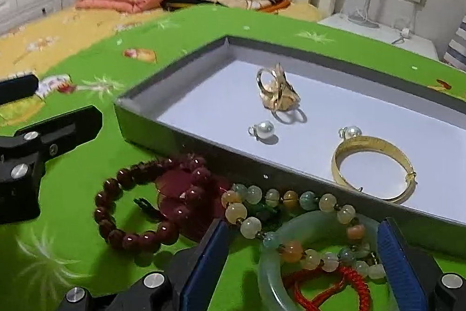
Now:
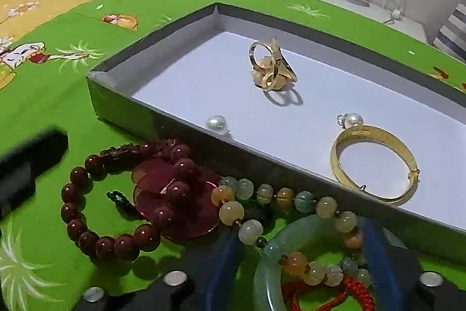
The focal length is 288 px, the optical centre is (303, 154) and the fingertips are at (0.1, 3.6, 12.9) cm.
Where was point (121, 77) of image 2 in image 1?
[145, 103]
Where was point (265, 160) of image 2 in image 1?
[273, 168]
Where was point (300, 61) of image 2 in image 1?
[304, 83]
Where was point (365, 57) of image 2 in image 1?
[367, 76]
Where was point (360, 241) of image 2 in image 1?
[361, 232]
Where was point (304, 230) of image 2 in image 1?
[306, 224]
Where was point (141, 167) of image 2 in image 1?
[164, 177]
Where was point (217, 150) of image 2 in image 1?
[232, 162]
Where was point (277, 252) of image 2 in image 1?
[274, 242]
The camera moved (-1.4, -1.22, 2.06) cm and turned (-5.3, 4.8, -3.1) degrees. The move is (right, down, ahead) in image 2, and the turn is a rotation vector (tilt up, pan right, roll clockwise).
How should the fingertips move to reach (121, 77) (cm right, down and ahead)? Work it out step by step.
Same point in image 1: (145, 103)
Lens distortion: too large to triangulate
Depth by eye ~ 17.0 cm
Right of the camera ~ -13.0 cm
Down from the camera ~ -5.4 cm
Offset = (right, down, depth) - fingertips = (-13.0, -5.4, 17.0) - (0.1, 3.6, 12.9) = (-13.1, -9.0, 4.1) cm
Between the fingers? no
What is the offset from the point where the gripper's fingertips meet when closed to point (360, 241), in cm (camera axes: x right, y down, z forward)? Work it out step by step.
Same point in image 1: (361, 232)
Lens distortion: small
Without the rotation = (361, 232) rotated by (5.3, -4.8, 3.1) degrees = (332, 206)
Shift in y = 206 - 241 = -35 px
Pixels from centre = 206 - 154 = 52 px
Depth = (focal length * move down - pixels from centre * move ahead) / shift = (288 * (-1.22) - 52 * 2.06) / (-35) = (-351.36 - 107.12) / (-35) = -458.48 / (-35) = 13.1 cm
Right of the camera ~ 2.7 cm
Down from the camera ~ 4.1 cm
Offset = (right, down, depth) - fingertips = (2.7, 4.1, 13.1) - (0.1, 3.6, 12.9) = (2.6, 0.5, 0.2) cm
Between the fingers? maybe
